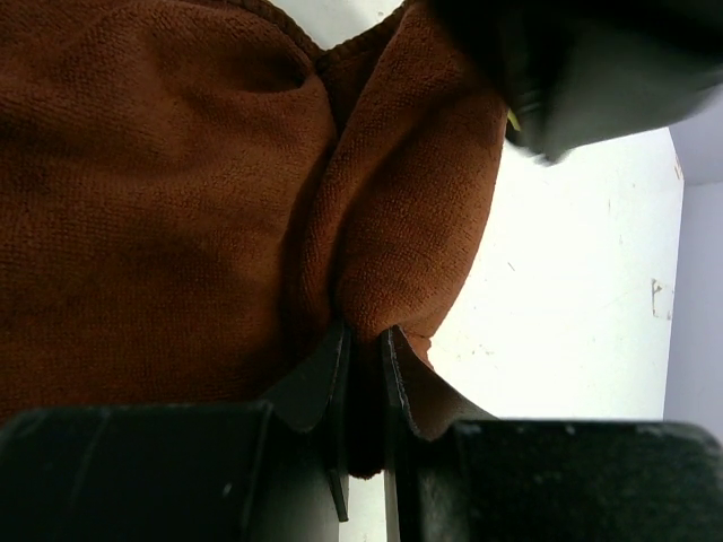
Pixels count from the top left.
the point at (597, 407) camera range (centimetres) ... 37.5
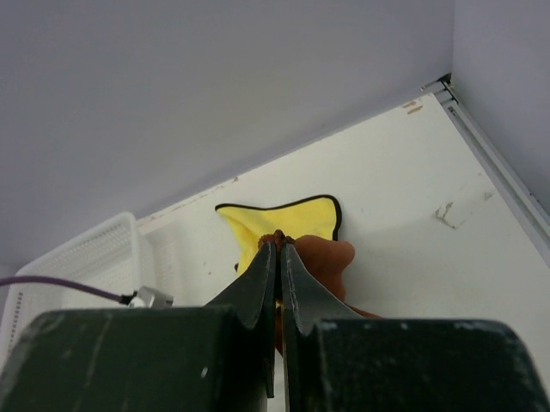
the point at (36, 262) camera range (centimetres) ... 74.5
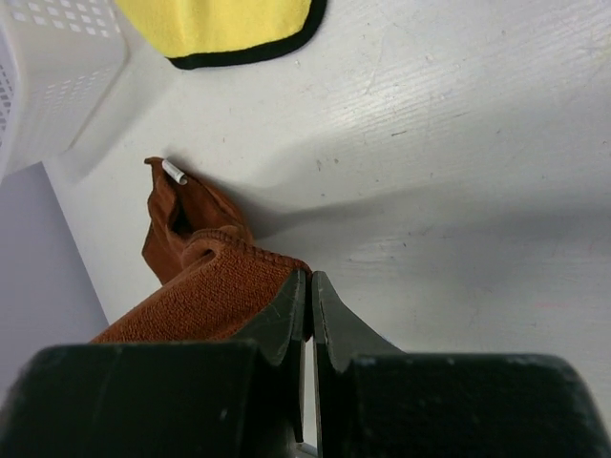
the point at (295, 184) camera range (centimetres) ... 27.3
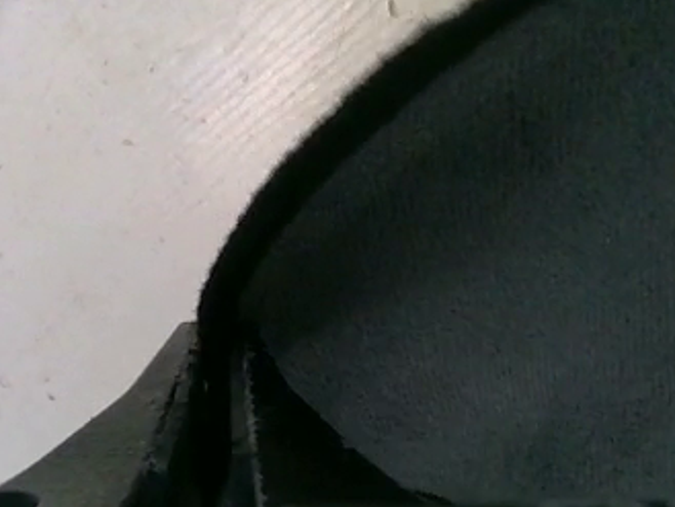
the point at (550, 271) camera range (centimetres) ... 19.0
